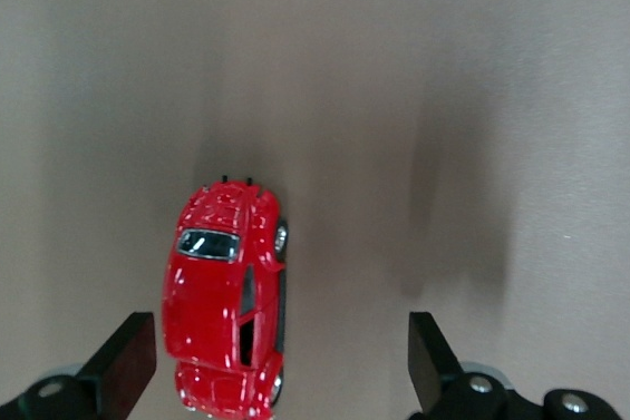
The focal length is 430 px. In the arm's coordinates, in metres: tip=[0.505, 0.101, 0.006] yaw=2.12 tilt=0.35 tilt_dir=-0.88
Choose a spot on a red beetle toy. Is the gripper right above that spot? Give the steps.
Red beetle toy: at (224, 303)
Where the gripper would land: (283, 320)
Offset right in the picture: about -0.012 m
Offset up in the picture: about 0.015 m
Picture right, in the arm's axes = (cos(yaw), sin(yaw)) = (cos(2.12), sin(2.12)) = (-0.522, 0.853)
Picture up, in the arm's axes = (-sin(yaw), cos(yaw)) = (-0.853, -0.522)
Move = offset right * picture right + offset up * picture up = -0.012 * (-0.522, 0.853) + 0.015 * (-0.853, -0.522) = (-0.007, -0.018) m
Goal = tip + move = (0.505, 0.101) + (-0.007, -0.018) = (0.498, 0.083) m
Distance to move = sqrt((-0.007)^2 + (-0.018)^2) = 0.019 m
Lined up (within 0.02 m)? 0.019 < 0.02, so yes
